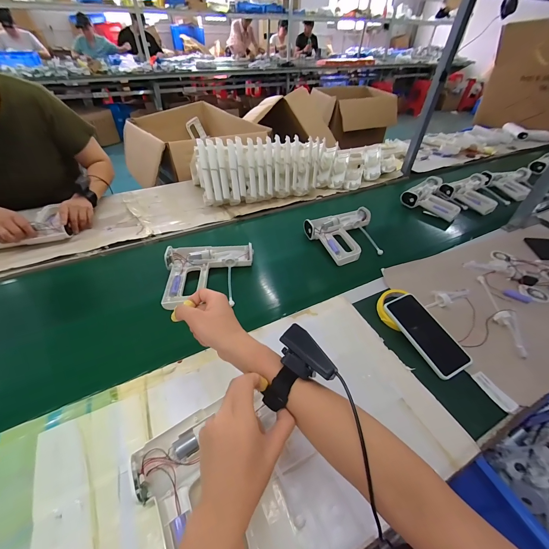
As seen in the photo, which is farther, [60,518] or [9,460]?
[9,460]

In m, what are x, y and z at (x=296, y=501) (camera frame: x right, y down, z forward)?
(0.029, 0.298, 0.348)

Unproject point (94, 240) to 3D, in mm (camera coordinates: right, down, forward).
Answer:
(-519, -100, 767)

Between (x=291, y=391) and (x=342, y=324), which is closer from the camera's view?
(x=291, y=391)

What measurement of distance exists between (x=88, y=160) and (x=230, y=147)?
48.1 centimetres

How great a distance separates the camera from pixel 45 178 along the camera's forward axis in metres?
0.874

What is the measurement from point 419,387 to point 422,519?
0.268m

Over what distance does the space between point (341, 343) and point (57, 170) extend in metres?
1.045

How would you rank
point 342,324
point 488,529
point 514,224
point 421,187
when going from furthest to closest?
point 421,187
point 514,224
point 342,324
point 488,529

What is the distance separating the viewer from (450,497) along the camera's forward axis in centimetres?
23.3

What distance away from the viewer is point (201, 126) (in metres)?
1.695

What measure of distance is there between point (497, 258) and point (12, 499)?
109.0 centimetres

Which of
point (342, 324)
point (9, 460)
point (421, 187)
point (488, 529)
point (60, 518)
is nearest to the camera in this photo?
point (488, 529)

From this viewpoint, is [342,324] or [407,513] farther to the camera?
[342,324]

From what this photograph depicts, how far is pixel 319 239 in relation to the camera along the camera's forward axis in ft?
2.564

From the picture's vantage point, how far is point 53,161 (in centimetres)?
86.2

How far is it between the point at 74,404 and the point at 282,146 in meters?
0.973

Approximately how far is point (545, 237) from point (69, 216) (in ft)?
4.580

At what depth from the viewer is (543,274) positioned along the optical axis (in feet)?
2.196

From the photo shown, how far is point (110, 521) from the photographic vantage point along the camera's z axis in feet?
1.089

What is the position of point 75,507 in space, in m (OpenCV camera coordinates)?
(-0.255, 0.298, 0.340)

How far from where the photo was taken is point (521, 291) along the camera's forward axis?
0.624 meters

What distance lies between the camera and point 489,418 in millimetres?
440
